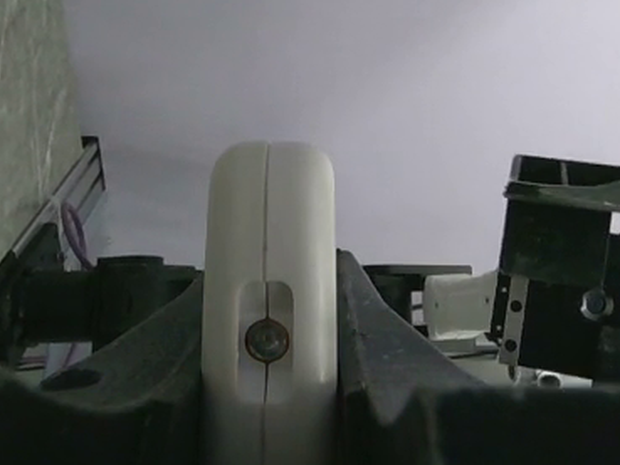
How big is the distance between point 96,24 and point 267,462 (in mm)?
750

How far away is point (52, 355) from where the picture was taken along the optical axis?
2.113 feet

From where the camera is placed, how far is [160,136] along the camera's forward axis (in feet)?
2.690

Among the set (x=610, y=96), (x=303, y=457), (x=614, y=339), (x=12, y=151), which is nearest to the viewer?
(x=303, y=457)

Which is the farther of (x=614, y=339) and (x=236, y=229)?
(x=614, y=339)

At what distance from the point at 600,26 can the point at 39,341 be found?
728mm

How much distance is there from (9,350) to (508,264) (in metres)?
0.418

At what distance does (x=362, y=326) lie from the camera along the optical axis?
0.099m

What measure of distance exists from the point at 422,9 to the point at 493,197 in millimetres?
291

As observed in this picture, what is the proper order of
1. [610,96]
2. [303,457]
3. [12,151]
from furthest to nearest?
[610,96] → [12,151] → [303,457]

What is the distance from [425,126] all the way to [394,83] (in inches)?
3.01

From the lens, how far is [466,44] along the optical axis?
2.606ft

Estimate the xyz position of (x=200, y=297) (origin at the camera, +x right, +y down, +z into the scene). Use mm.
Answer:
(-18, 11, 111)

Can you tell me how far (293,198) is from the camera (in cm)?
8.5

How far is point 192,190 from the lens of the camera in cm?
86.5

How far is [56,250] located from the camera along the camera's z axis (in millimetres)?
660

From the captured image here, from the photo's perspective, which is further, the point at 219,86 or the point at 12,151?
the point at 219,86

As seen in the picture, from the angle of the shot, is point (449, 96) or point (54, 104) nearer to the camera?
point (54, 104)

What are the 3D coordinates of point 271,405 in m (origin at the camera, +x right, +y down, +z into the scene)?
(-0.005, 0.021, 0.081)

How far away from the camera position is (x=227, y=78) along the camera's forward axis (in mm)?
788

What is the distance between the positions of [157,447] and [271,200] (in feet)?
0.108

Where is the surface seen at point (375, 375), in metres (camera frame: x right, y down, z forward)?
(0.008, 0.017, 0.081)

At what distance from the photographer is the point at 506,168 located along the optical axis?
89.5cm
